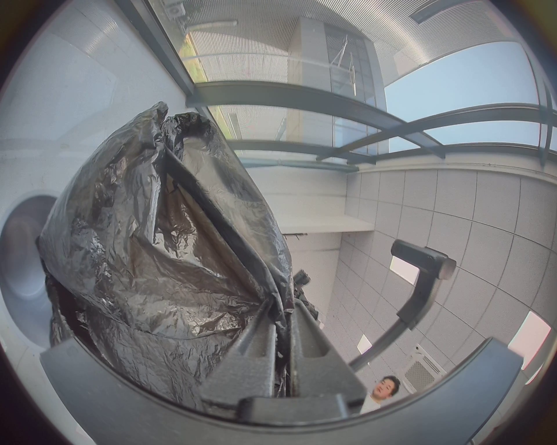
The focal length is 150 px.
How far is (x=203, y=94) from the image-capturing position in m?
0.758

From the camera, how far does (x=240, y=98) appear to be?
78.0 cm
